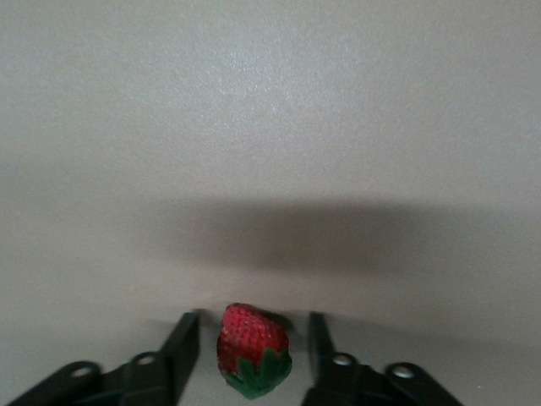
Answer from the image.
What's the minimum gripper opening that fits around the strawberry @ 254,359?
33mm

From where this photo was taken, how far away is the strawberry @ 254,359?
133mm

